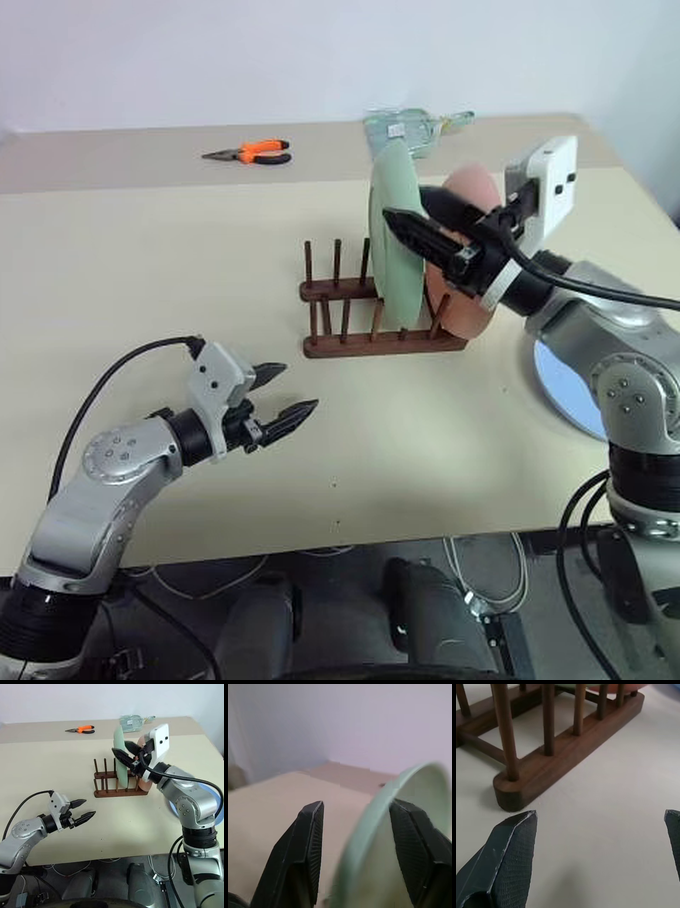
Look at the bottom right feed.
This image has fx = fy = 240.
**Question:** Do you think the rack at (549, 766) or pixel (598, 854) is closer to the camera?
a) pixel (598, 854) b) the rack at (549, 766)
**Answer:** a

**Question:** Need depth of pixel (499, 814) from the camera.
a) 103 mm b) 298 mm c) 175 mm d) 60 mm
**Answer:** c

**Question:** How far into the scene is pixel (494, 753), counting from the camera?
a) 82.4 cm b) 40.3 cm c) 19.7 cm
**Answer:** c

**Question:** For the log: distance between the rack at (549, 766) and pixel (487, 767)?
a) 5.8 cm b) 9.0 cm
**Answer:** a

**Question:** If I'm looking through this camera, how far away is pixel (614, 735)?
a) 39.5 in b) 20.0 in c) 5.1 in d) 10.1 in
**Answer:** d

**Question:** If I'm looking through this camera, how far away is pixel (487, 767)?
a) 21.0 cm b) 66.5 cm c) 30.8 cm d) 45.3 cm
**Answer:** a

